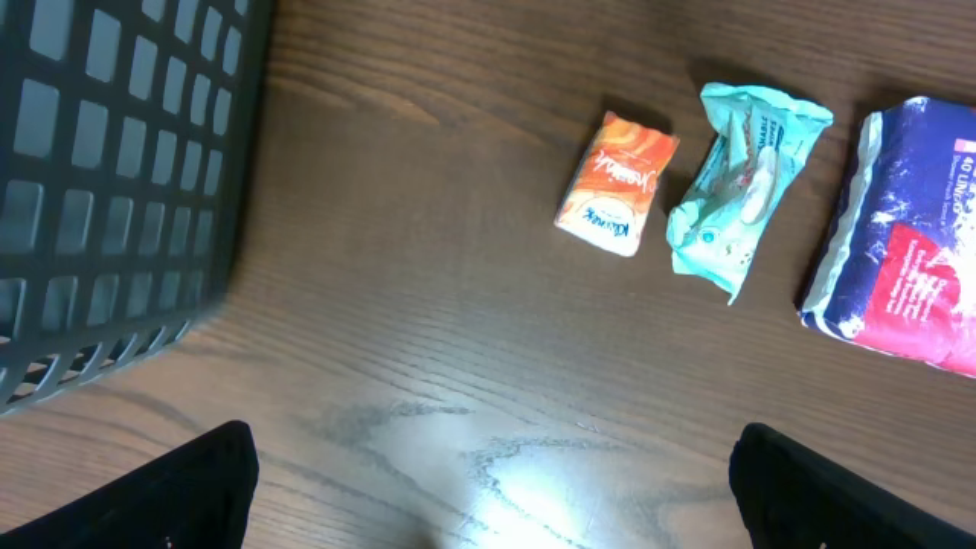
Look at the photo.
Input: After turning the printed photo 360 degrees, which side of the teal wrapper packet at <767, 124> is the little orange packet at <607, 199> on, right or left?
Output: Left
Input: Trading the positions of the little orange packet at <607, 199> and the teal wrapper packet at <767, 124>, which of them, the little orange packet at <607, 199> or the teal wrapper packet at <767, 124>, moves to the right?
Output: The little orange packet
